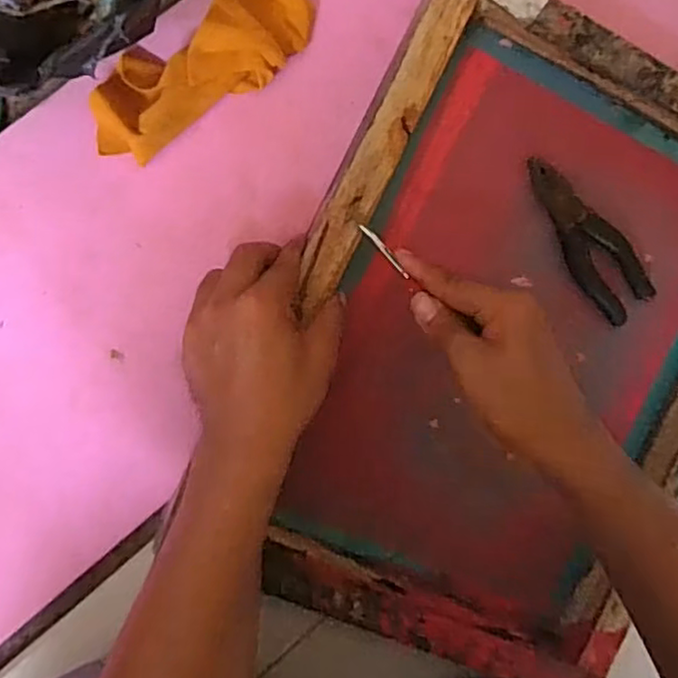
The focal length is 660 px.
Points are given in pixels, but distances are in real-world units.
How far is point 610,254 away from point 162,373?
0.348m

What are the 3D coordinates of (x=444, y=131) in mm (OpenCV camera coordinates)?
(79, -156, 468)

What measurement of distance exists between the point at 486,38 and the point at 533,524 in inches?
15.09

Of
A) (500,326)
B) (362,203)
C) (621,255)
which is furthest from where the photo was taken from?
(621,255)

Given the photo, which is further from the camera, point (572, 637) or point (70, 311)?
point (572, 637)

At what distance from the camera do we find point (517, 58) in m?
0.464

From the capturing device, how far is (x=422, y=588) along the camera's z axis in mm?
535

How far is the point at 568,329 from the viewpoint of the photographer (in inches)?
20.33

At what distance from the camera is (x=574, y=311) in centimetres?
51.5

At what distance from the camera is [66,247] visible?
45.1 centimetres

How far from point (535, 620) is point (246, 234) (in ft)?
1.224

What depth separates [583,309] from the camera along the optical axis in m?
0.514

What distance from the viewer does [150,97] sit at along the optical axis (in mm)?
424

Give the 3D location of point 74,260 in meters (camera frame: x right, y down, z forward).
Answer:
(-0.182, -0.058, 0.455)

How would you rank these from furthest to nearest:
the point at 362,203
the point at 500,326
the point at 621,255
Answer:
the point at 621,255 > the point at 362,203 > the point at 500,326

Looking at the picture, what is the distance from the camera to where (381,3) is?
44.2cm

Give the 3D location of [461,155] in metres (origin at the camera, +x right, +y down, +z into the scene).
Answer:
(0.092, -0.139, 0.474)

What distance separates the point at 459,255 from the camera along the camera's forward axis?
0.498m

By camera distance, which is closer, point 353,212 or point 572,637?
point 353,212

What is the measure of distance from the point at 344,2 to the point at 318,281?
0.201 metres

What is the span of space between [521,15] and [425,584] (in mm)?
423

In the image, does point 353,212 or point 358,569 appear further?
point 358,569

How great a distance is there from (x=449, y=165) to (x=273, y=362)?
201 millimetres
